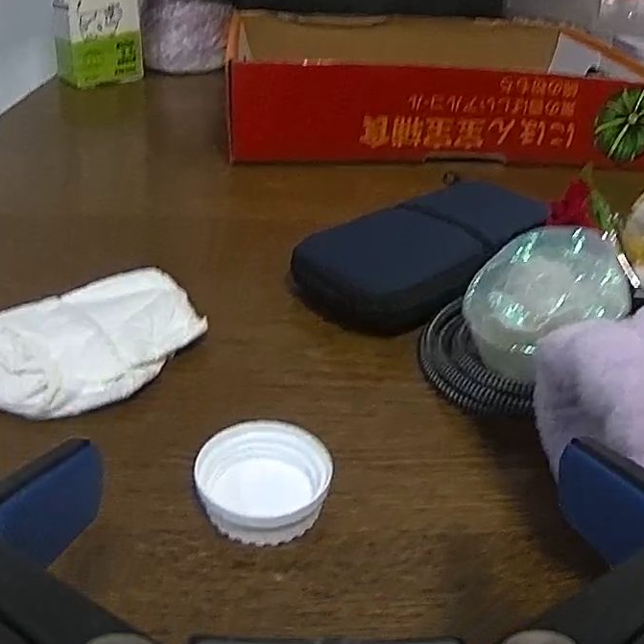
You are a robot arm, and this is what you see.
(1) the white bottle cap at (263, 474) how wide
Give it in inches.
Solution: 1.6
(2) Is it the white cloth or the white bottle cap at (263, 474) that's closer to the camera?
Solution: white bottle cap
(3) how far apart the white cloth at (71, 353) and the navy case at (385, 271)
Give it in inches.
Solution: 5.3
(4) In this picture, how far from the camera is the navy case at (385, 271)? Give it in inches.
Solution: 12.0
